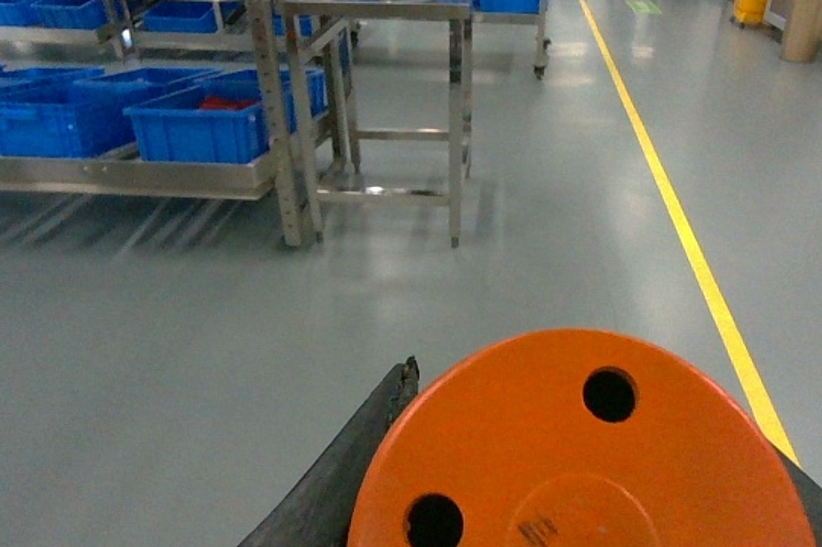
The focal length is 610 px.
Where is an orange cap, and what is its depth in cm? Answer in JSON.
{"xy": [582, 497], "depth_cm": 6.5}
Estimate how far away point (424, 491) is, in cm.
6.5
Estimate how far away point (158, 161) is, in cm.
174.8
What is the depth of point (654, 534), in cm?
6.3
